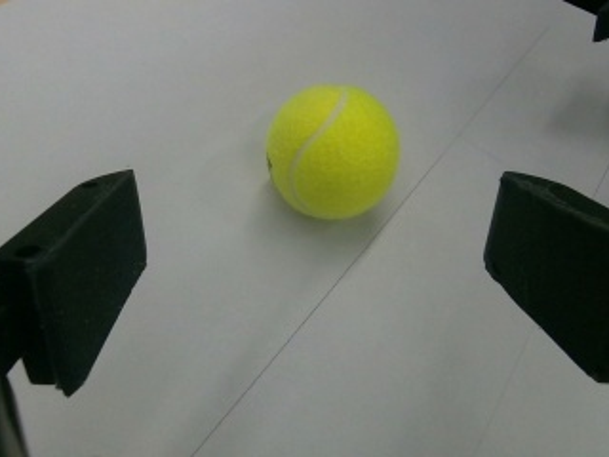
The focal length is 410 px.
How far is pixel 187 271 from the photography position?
19.8 centimetres

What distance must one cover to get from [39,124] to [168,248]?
0.11m

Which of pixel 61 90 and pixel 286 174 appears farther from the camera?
pixel 61 90

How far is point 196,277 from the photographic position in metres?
0.20

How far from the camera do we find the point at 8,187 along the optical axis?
20.5 centimetres

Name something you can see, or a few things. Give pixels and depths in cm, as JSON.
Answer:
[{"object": "tennis ball", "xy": [333, 151], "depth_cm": 18.0}]

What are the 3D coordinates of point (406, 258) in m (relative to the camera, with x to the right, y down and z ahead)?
(0.055, 0.016, 0.225)

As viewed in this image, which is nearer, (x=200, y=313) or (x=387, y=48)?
(x=200, y=313)

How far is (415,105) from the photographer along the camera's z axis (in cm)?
29.3

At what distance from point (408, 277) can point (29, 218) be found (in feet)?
0.64

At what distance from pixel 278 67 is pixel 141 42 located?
95 mm

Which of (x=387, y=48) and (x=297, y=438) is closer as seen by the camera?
(x=297, y=438)

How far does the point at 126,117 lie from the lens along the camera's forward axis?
0.24 meters

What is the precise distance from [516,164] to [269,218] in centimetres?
17.4

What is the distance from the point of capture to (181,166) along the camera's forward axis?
0.755ft

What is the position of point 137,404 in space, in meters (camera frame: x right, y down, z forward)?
(-0.068, 0.072, 0.165)

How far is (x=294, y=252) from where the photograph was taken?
0.21m

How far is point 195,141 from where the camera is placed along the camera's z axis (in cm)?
24.1
